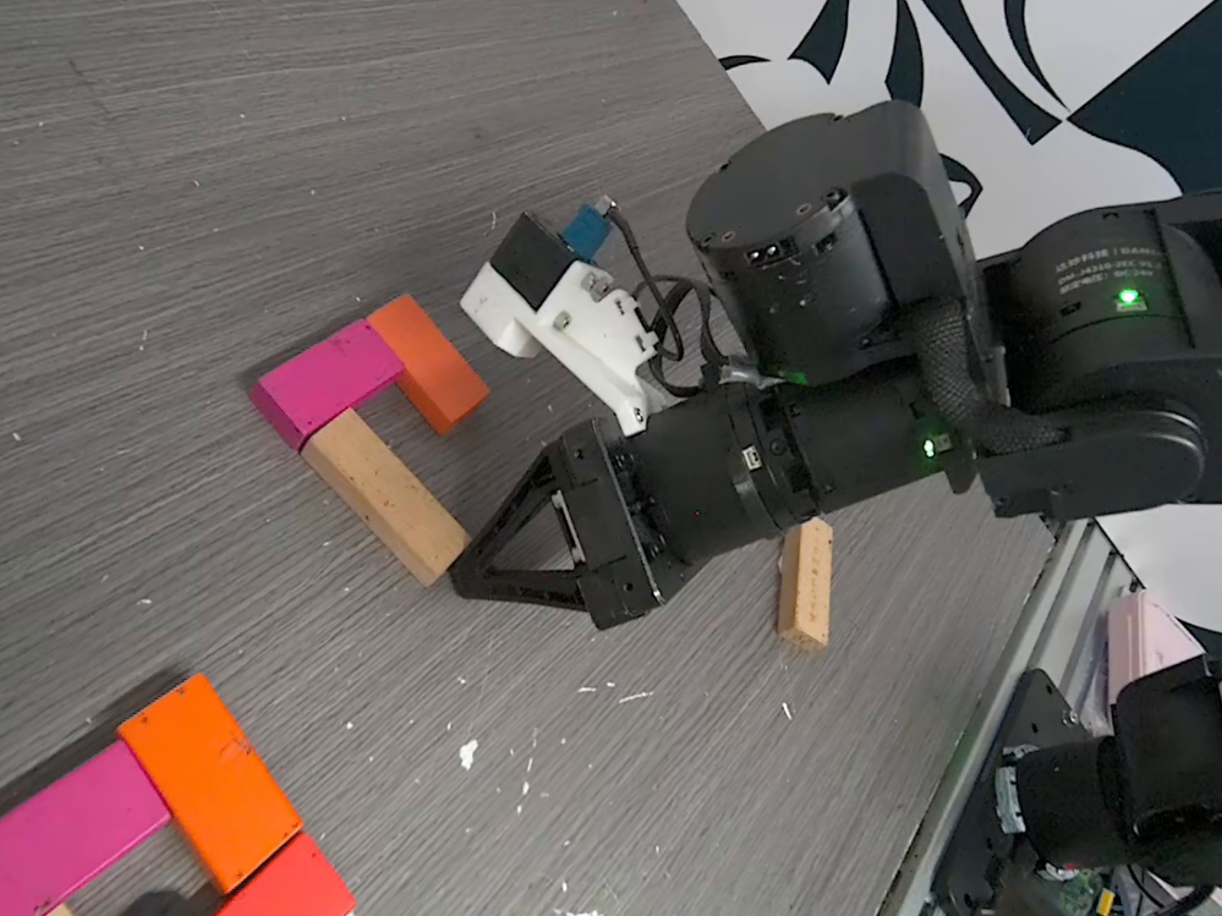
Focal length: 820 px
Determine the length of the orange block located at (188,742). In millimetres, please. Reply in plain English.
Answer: At full length, the orange block located at (188,742) measures close to 59 millimetres.
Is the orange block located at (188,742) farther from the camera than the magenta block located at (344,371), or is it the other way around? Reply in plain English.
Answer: Out of the orange block located at (188,742) and the magenta block located at (344,371), the one further from the camera is the magenta block.
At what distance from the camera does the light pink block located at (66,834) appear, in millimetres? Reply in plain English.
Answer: The depth of the light pink block located at (66,834) is 240 millimetres.
